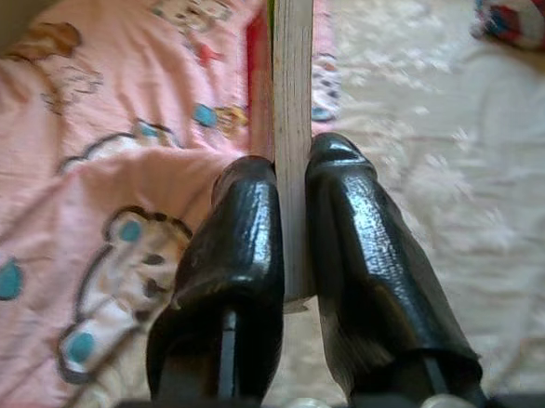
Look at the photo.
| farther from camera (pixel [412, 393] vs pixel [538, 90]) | pixel [538, 90] |
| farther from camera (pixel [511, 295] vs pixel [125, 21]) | pixel [125, 21] |
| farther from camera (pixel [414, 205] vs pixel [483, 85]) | pixel [483, 85] |
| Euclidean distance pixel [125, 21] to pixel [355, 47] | 20 inches |
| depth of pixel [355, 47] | 30 inches |
